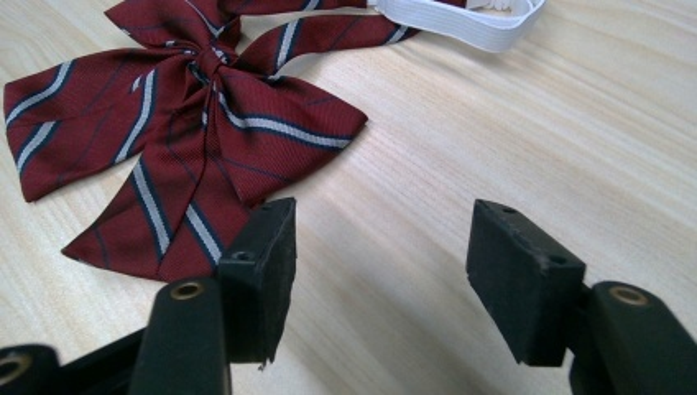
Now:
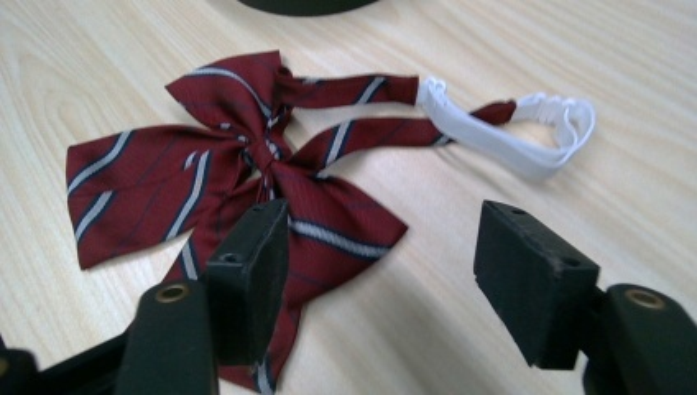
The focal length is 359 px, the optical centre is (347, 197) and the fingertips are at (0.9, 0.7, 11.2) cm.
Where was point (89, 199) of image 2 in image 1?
[29, 130]
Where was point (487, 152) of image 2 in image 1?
[443, 33]
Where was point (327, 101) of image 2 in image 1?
[274, 5]
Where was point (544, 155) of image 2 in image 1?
[503, 21]
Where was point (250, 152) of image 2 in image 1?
[197, 62]
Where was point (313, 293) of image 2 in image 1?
[274, 187]
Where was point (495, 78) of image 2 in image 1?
out of view
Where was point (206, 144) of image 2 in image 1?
[152, 64]
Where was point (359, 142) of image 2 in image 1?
[310, 42]
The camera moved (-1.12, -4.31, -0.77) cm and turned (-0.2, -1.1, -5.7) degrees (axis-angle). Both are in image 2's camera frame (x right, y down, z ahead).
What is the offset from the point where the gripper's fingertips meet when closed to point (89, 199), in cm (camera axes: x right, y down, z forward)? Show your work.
Same point in image 1: (29, 130)
Lens distortion: small
Without the rotation = (29, 130) rotated by (0.2, 1.1, 5.7) degrees = (49, 99)
Shift in y = 99 - 199 = -100 px
Pixels from centre = 99 - 197 = -98 px
Depth = (focal length · move down - pixels from centre · move ahead) / shift = (359 · (-4.31) - (-98) · (-0.77)) / (-100) = (-1547.29 - 75.46) / (-100) = -1622.75 / (-100) = 16.2 cm
Right of the camera ≈ -11.8 cm
Down from the camera ≈ 0.1 cm
From the fingertips = (right, down, depth) - fingertips = (-11.8, 0.1, 16.2) - (0.9, 0.7, 11.2) = (-12.7, -0.6, 5.0) cm
Would the fingertips close on that exact spot? no
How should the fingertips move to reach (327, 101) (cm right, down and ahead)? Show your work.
Same point in image 1: (274, 5)
Lens distortion: small
Without the rotation = (274, 5) rotated by (0.2, 1.1, 5.7) degrees = (300, -2)
Shift in y = -2 - 101 = -103 px
Pixels from centre = -2 - 197 = -199 px
Depth = (focal length · move down - pixels from centre · move ahead) / shift = (359 · (-4.31) - (-199) · (-0.77)) / (-103) = (-1547.29 - 153.23) / (-103) = -1700.52 / (-103) = 16.5 cm
Right of the camera = (x - centre x) · depth / focal length = (327 - 347) · 16.5 / 359 = -0.9 cm
Down from the camera = (y - centre y) · depth / focal length = (101 - 197) · 16.5 / 359 = -4.4 cm
From the fingertips = (right, down, depth) - fingertips = (-0.9, -4.4, 16.5) - (0.9, 0.7, 11.2) = (-1.8, -5.1, 5.3) cm
Would the fingertips close on that exact spot? no
